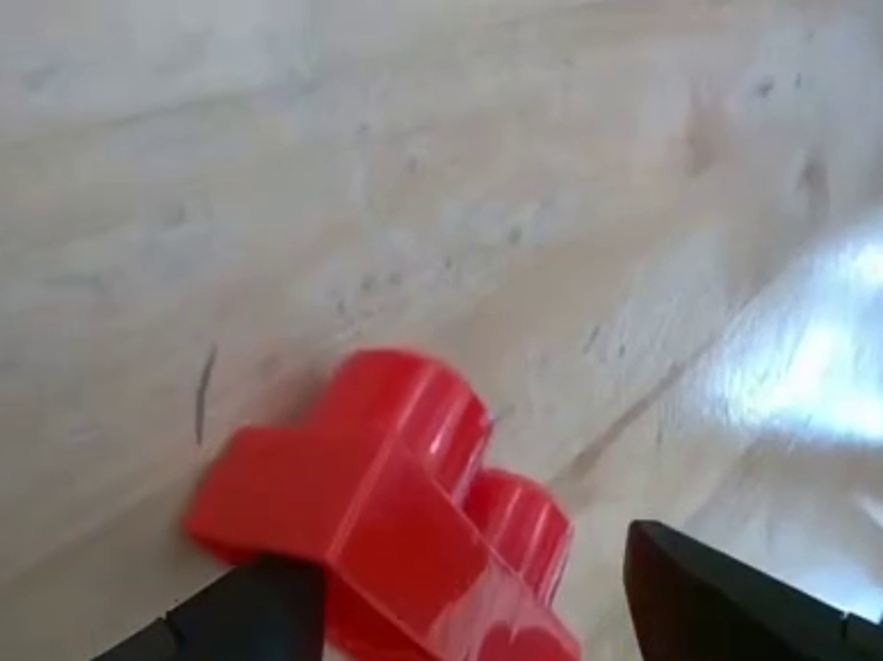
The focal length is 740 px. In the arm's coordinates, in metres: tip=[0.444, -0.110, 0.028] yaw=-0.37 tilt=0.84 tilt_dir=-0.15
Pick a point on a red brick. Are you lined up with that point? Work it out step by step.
Red brick: at (386, 536)
Going straight down, the gripper lands at: (471, 546)
Error right in the image ≈ -0.019 m
Error up in the image ≈ 0.007 m
Image right, in the arm's axes = (cos(yaw), sin(yaw)) = (cos(-0.37), sin(-0.37)) = (0.932, -0.362)
Image up, in the arm's axes = (-sin(yaw), cos(yaw)) = (0.362, 0.932)
Move = error right × image right + error up × image up = -0.019 × (0.932, -0.362) + 0.007 × (0.362, 0.932) = (-0.015, 0.013) m
Target = tip + move = (0.444, -0.110) + (-0.015, 0.013) = (0.429, -0.097) m
Length of the move = √((-0.015)² + 0.013²) = 0.01985 m
Lined up (within 0.02 m)? 0.01985 < 0.02, so yes
